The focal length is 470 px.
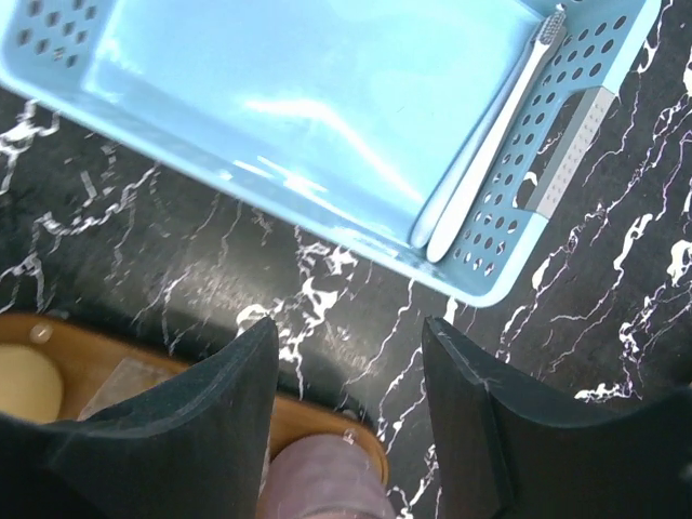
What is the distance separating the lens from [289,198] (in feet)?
0.946

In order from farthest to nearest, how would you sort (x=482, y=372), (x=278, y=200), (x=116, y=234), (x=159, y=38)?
(x=116, y=234) > (x=159, y=38) > (x=278, y=200) > (x=482, y=372)

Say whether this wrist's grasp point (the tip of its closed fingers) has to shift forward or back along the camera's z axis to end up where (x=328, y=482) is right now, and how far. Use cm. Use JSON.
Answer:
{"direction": "forward", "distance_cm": 12.5}

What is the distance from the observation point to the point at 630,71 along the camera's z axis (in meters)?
0.348

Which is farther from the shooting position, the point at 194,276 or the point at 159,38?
the point at 194,276

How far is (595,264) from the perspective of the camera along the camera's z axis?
0.376 metres

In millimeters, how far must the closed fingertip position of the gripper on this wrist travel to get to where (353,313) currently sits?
205

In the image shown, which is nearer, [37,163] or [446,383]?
[446,383]

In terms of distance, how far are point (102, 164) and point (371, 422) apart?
10.64 inches

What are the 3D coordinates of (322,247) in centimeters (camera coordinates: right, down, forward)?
(-1.7, -0.9, 34.0)

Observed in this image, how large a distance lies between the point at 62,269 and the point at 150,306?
0.061 metres

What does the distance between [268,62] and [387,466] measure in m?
0.321

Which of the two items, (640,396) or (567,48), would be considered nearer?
(567,48)

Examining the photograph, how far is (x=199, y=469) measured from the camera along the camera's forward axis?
0.073 meters

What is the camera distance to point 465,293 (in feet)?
0.896

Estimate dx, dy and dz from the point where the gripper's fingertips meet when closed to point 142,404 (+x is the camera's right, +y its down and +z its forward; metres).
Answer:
(-0.036, 0.004, -0.069)

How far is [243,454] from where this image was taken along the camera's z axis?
0.331 feet

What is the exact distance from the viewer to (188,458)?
69 mm

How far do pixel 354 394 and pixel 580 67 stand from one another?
27.6 cm

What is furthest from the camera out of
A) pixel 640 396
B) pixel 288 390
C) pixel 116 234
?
pixel 640 396

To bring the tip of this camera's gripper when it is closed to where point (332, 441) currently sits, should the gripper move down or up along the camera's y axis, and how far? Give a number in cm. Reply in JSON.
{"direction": "down", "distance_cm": 10.6}

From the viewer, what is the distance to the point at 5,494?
39 millimetres

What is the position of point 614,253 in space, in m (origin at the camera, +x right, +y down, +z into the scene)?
(0.220, -0.005, 0.376)

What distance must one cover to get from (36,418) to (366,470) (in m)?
0.194

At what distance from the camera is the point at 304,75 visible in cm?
31.3

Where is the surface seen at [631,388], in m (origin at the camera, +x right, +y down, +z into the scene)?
(0.253, 0.114, 0.405)

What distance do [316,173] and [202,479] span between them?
10.59 inches
